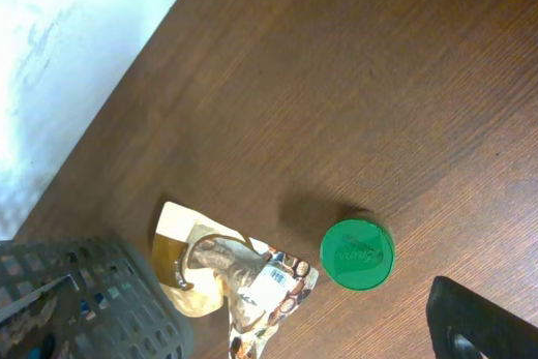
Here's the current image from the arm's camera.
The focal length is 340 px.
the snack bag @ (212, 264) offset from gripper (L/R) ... 0.06 m to the left
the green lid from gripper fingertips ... 0.23 m
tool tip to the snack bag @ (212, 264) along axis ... 0.26 m
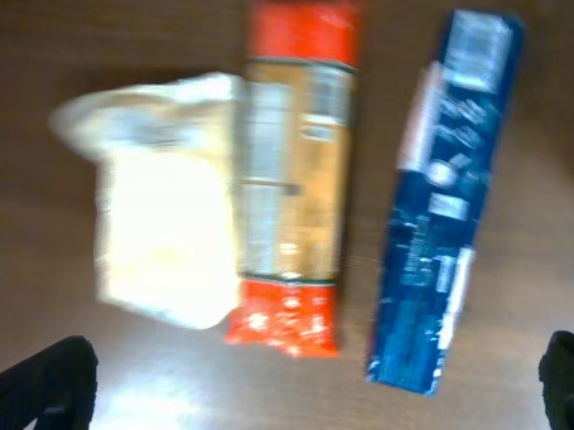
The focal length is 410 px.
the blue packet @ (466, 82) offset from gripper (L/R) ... 0.09 m to the right
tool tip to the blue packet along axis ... 0.22 m
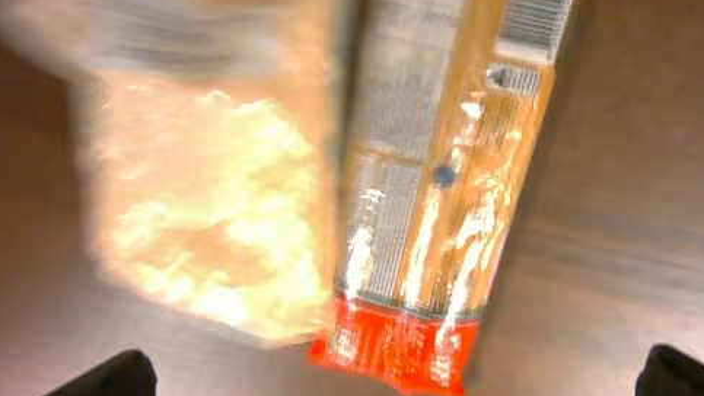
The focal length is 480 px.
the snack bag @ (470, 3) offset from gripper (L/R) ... 0.02 m to the right
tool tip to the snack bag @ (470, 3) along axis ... 0.14 m
